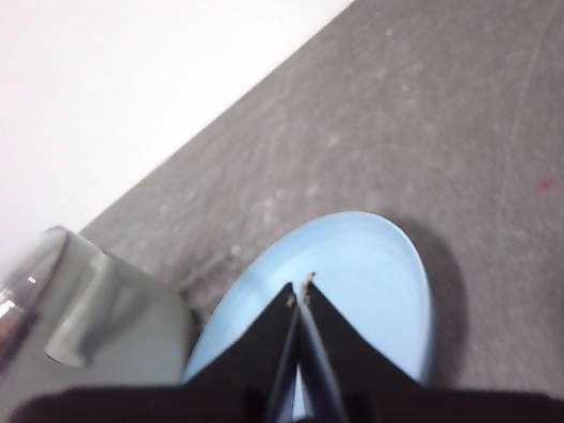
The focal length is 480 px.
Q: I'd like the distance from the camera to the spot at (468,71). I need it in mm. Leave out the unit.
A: 375
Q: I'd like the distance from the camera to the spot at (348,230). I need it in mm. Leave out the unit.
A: 333
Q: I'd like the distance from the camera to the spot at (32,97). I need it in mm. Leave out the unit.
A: 877
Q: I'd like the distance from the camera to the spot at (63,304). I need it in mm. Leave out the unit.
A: 310
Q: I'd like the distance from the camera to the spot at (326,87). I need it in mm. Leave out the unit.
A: 573
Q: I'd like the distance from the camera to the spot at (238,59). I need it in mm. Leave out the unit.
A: 785
